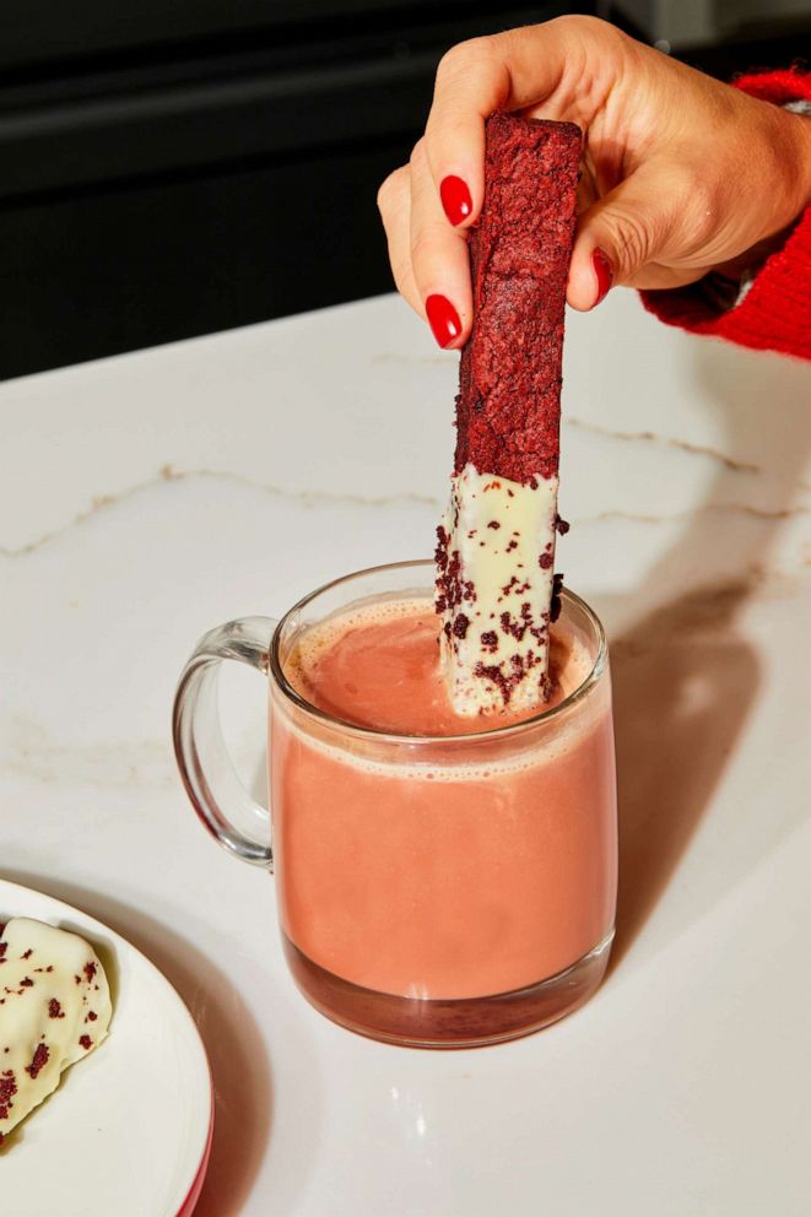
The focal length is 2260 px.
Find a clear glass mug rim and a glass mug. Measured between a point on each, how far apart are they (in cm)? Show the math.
Clear glass mug rim: at (425, 740), depth ≈ 53.5 cm
Glass mug: at (420, 838), depth ≈ 54.6 cm
Offset in the image plane ≈ 2.4 cm
Depth offset = 54.6 - 53.5 = 1.1 cm
Total distance = √(offset in the image plane² + depth offset²) = √(2.4² + 1.1²) = 2.6 cm
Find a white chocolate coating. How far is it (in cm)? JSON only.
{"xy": [496, 590], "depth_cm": 55.4}
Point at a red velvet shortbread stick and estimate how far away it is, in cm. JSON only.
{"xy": [511, 423], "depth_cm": 54.0}
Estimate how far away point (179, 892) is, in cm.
63.7
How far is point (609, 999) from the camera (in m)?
0.59
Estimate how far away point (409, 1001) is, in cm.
56.8
